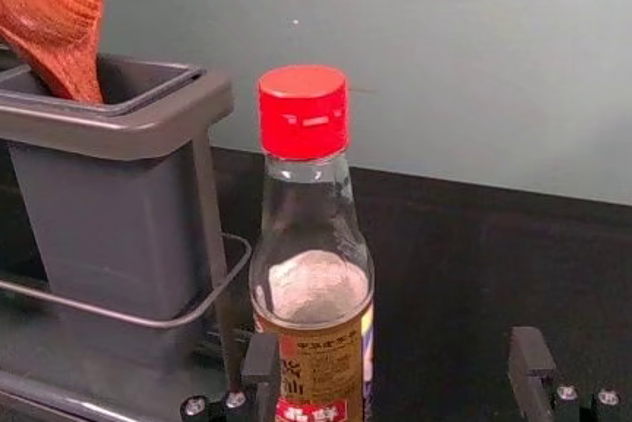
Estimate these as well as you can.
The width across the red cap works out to 0.03m.
